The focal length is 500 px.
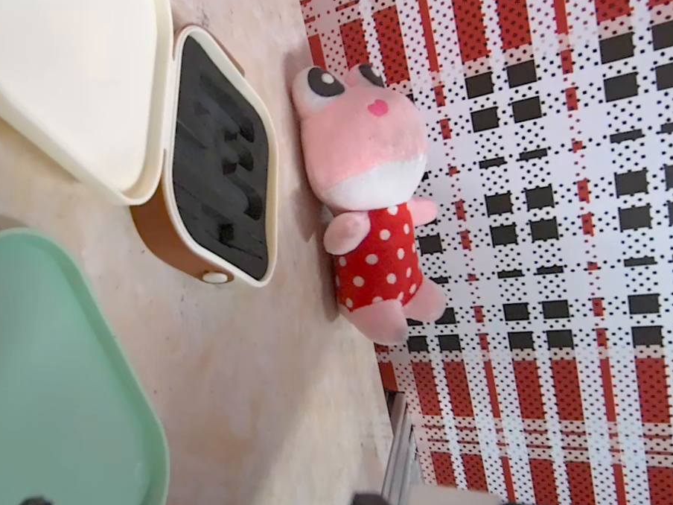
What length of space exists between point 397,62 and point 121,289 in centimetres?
41.1

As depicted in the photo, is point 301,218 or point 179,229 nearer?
point 179,229

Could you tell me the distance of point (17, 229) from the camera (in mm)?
134

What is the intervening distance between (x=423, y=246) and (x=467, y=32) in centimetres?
19.8

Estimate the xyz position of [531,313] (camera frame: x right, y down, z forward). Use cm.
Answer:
(18.4, 5.6, 57.9)

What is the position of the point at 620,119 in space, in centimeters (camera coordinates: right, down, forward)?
(22.9, -10.7, 50.6)

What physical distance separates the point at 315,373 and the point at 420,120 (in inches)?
7.42

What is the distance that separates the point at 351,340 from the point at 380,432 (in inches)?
4.27

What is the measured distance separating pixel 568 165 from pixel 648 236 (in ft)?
0.288

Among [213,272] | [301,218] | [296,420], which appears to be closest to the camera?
[213,272]

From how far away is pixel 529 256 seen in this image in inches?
22.08

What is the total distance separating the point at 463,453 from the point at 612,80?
397 mm

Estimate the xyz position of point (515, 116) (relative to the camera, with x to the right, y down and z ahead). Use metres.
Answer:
(0.154, -0.118, 0.519)

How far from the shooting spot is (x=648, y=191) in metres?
0.522

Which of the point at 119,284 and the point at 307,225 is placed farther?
the point at 307,225

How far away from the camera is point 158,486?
17.9cm

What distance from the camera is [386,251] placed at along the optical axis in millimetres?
400

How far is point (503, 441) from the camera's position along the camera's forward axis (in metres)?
0.636

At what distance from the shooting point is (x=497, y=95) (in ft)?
1.692

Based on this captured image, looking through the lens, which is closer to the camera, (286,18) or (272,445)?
(272,445)

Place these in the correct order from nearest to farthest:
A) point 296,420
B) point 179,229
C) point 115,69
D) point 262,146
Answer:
point 115,69 < point 179,229 < point 262,146 < point 296,420

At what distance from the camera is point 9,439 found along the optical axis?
0.411 feet

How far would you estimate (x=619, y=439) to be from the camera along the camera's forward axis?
1.981 feet
